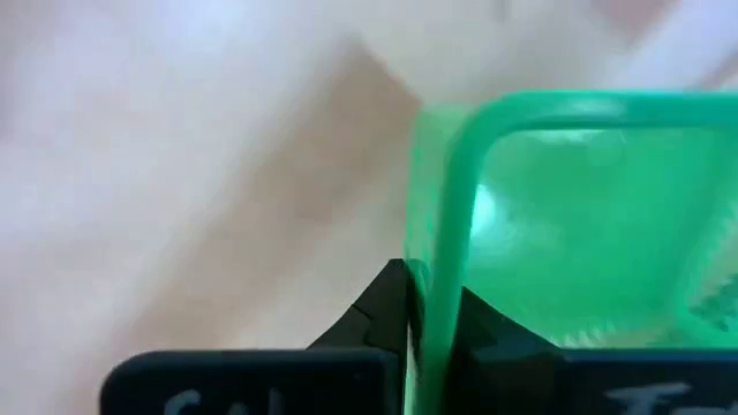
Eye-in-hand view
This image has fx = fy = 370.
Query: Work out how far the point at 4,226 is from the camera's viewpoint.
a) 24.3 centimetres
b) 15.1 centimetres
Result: b
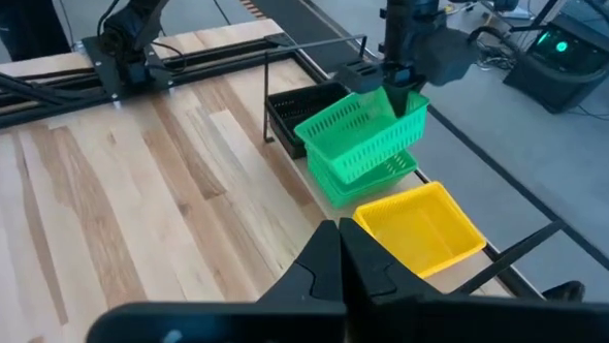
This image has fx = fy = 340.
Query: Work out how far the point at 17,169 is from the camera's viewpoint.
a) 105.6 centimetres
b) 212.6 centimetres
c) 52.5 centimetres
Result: c
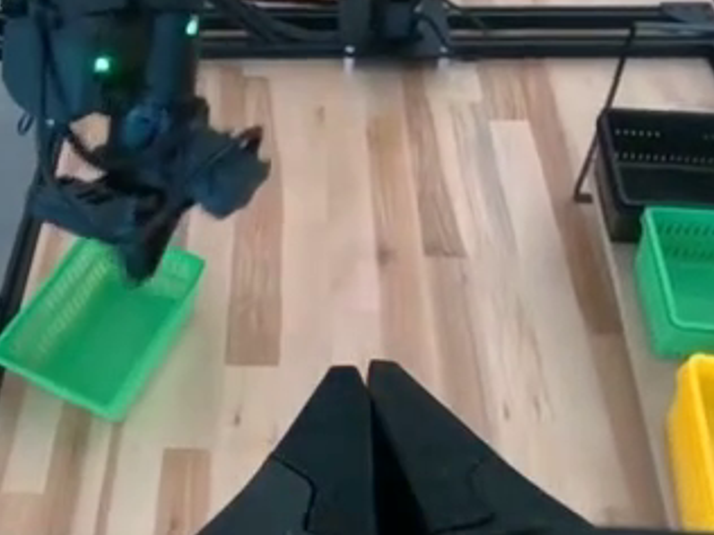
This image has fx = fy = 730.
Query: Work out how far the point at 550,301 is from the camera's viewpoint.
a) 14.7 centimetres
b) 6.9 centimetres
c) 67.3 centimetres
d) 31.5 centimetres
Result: c
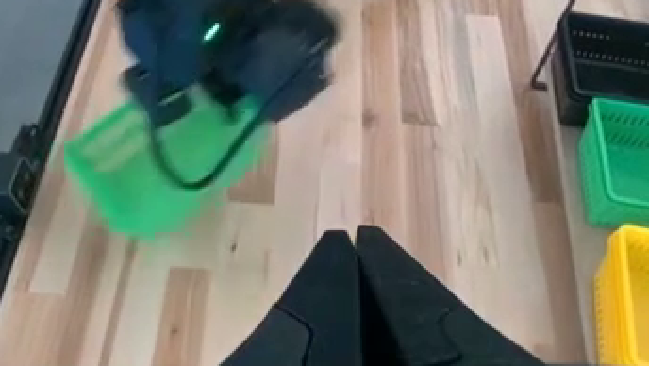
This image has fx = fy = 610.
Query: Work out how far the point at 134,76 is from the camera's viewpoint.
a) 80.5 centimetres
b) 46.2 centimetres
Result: b
